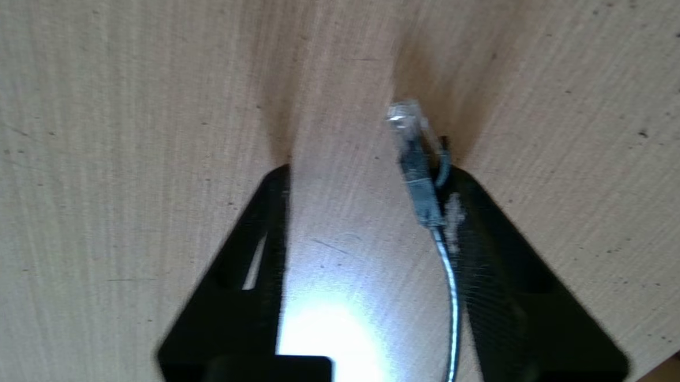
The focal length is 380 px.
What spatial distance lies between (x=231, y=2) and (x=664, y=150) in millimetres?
148

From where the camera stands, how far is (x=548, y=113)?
12.3cm

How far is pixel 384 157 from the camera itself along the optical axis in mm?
132

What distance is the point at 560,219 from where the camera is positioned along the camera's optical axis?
0.147 metres

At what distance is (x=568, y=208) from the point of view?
0.143 m

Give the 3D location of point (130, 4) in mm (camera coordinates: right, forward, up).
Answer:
(-60, 108, 53)

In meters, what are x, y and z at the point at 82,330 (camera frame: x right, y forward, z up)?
(-0.135, 0.194, -0.073)

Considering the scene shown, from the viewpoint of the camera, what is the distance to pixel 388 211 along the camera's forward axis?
14.5cm

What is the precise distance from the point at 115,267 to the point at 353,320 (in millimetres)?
112

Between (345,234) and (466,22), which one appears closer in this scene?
(466,22)

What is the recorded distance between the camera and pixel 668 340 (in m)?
0.181

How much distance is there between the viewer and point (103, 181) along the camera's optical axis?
14.2 centimetres

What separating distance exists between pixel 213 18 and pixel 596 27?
110mm

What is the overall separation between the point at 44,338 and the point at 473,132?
9.31 inches

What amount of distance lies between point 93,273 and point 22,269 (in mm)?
32

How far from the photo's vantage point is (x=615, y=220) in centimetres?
14.6

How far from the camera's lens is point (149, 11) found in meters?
0.108

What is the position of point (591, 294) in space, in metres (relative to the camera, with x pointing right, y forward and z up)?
(0.112, 0.168, -0.046)

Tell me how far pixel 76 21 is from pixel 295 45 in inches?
2.54
